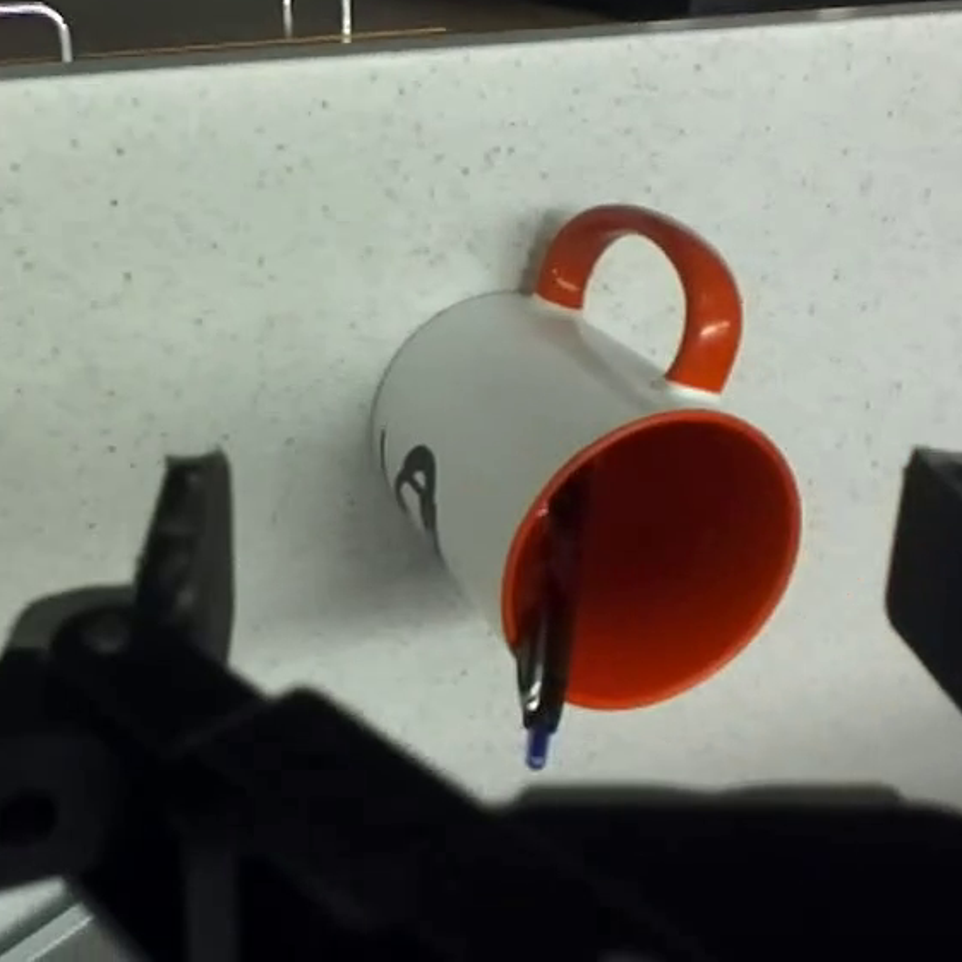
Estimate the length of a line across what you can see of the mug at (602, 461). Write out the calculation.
Real size ≈ 12.1 cm
Edge pixels: (514, 290), (712, 675)
Size in the image = √((712 − 514)² + (675 − 290)²) = 433 px
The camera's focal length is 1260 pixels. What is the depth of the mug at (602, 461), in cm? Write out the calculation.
Distance = focal length × real size ÷ size in the image = 1260 × 12.1 ÷ 433 = 35.2 cm
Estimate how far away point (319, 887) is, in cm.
8.2
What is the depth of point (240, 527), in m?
0.388
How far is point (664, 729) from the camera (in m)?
0.467
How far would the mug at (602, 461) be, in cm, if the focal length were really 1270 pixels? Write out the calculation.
Distance = focal length × real size ÷ size in the image = 1270 × 12.1 ÷ 433 = 35.5 cm
